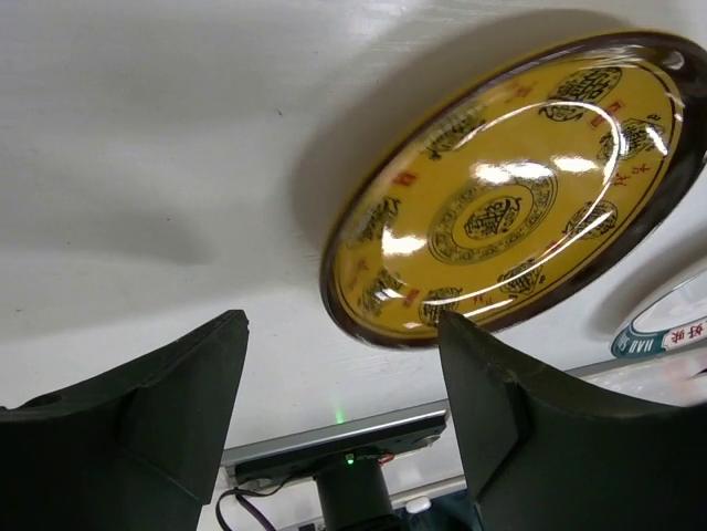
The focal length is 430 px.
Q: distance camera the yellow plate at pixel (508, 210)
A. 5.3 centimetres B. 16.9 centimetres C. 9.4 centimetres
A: B.
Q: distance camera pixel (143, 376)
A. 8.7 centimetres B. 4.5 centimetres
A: A.
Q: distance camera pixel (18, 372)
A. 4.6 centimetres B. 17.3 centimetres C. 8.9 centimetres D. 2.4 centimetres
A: B.
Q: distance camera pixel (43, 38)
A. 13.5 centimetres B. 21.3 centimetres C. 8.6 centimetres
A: C.
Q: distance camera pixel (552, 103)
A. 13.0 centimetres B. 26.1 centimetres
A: A.
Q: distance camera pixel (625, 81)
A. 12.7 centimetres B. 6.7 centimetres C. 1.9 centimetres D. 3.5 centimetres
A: A.
